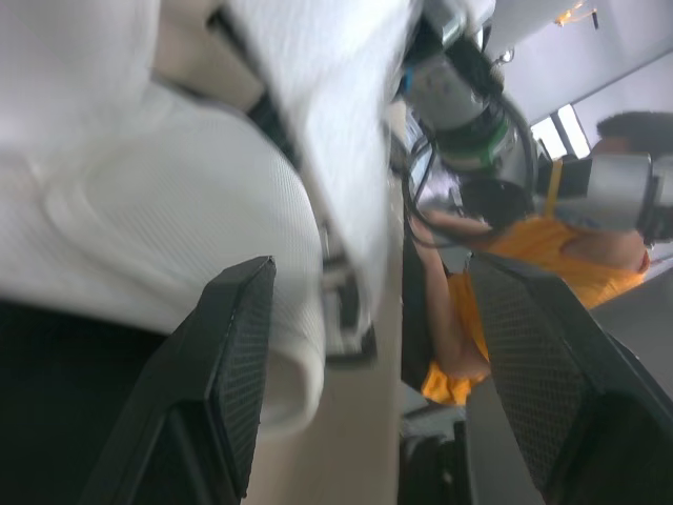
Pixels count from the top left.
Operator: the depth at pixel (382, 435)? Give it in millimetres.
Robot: 240 millimetres, roughly.
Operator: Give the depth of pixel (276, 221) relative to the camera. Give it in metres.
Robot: Pixel (276, 221) sits about 0.122 metres away.
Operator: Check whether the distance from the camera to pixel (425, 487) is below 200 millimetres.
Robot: No.
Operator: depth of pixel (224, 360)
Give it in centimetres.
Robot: The depth is 6.3 centimetres.
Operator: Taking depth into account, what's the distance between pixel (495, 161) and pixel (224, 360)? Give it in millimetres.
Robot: Straight line: 306 millimetres.
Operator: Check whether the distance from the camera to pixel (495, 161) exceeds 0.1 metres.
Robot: Yes.
